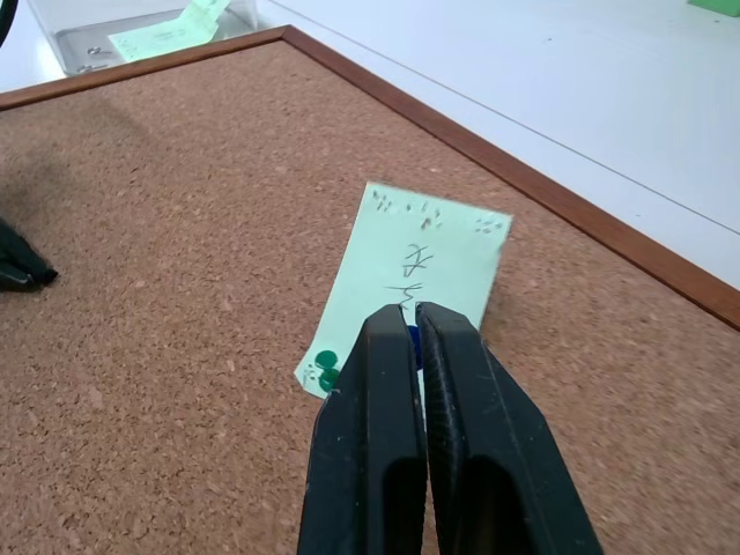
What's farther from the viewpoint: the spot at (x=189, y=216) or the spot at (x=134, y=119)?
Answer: spot at (x=134, y=119)
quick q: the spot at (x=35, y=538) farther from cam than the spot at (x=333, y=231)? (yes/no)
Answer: No.
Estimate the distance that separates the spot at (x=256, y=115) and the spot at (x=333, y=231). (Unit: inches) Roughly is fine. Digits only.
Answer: 4
